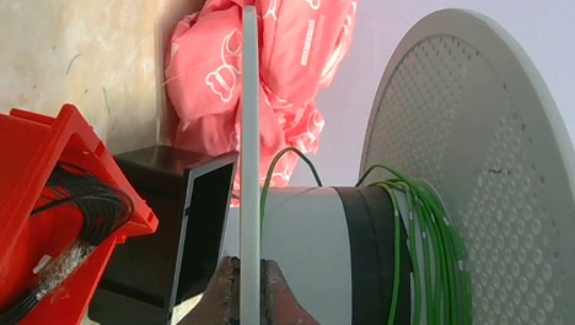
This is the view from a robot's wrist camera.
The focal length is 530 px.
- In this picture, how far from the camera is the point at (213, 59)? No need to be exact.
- I'd say 48 centimeters.
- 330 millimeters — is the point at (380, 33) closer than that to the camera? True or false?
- False.
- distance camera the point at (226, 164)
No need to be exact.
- It's roughly 47 centimeters from the lens.
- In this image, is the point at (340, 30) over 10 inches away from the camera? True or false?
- True.
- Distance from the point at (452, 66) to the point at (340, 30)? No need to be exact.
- It comes to 38 centimeters.
